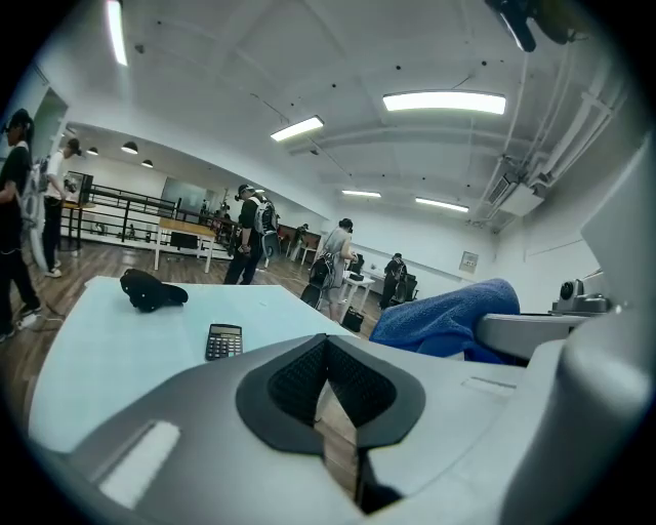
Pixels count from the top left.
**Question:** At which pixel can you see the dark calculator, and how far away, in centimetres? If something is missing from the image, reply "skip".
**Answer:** <223, 339>, 43 centimetres

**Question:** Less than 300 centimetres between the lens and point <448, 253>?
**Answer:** no

